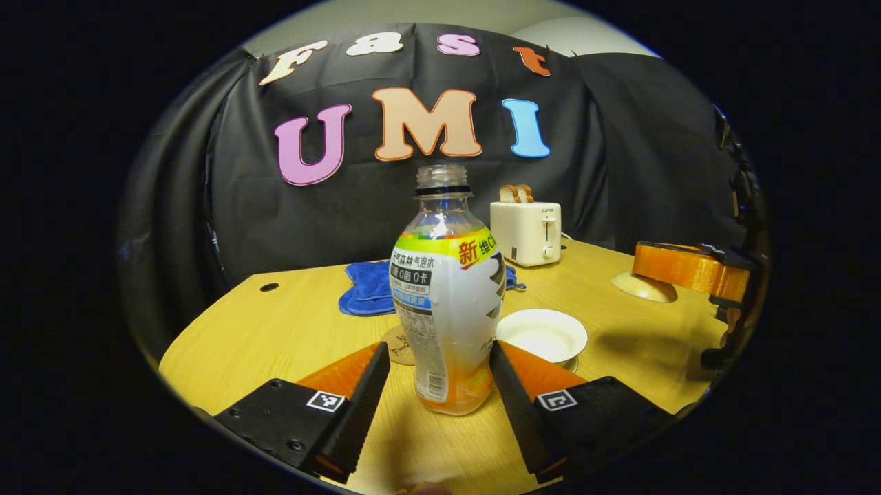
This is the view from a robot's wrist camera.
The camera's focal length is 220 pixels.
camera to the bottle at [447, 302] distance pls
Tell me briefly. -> Somewhere near 9.3 centimeters.
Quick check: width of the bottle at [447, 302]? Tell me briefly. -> Best guess: 5.7 centimeters.
